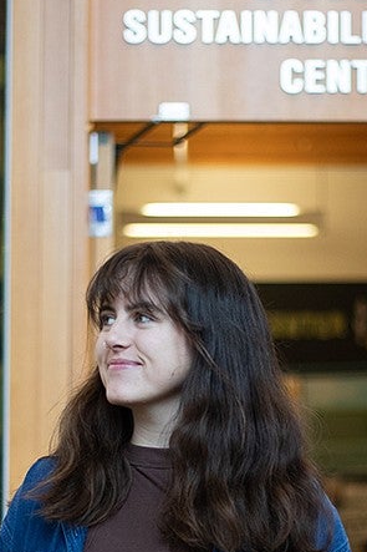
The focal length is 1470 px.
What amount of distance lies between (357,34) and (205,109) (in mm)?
446

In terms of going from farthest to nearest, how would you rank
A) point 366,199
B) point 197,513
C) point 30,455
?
1. point 366,199
2. point 30,455
3. point 197,513

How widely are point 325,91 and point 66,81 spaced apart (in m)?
0.67

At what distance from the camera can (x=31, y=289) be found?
12.4ft

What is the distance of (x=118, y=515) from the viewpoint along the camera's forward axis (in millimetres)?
2508

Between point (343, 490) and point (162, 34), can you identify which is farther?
point (343, 490)

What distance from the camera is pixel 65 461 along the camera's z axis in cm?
260

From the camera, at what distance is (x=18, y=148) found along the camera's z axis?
3.80 metres

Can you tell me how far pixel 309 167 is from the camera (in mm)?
7219

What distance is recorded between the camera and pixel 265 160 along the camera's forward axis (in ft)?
18.5

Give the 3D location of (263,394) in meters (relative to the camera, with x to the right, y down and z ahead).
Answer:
(0.14, 0.21, 2.59)

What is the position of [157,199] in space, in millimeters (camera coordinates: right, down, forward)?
(-123, -358, 6922)

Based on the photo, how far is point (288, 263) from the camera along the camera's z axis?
8.05m

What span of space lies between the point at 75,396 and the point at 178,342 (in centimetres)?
28

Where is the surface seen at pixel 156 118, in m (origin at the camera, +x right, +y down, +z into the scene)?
(-0.07, -0.41, 3.81)

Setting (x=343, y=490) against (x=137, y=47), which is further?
(x=343, y=490)

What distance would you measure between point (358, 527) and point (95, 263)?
14.5 ft

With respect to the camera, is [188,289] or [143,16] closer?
[188,289]

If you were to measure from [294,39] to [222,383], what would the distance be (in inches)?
60.6

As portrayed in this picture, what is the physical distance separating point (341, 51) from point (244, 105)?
0.29 m

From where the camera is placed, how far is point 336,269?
806cm

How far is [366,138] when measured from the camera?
15.9 ft

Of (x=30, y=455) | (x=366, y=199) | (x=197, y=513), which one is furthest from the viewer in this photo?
(x=366, y=199)
